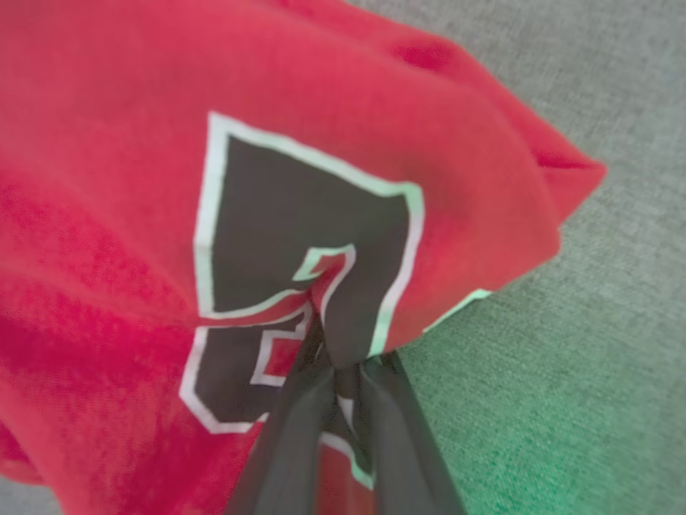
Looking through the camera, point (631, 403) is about 7.8 centimetres away.
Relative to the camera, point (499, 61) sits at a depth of 8.5 centimetres.
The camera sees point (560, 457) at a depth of 8.0 centimetres.
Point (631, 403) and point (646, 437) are 0.9 centimetres apart.
